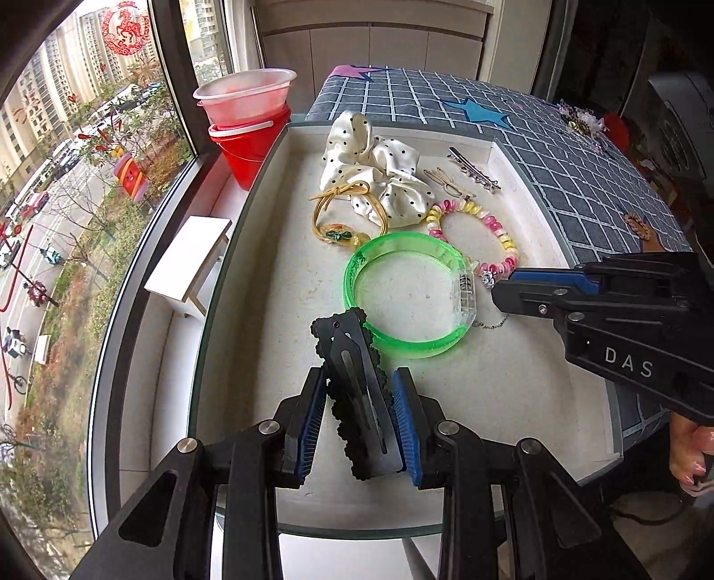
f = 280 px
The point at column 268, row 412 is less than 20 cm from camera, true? yes
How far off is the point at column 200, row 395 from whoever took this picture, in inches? 3.9 in
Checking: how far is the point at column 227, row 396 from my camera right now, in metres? 0.119 m
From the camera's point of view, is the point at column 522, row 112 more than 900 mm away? no
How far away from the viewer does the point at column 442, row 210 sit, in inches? 7.3 in
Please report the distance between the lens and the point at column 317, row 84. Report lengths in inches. 43.3 in
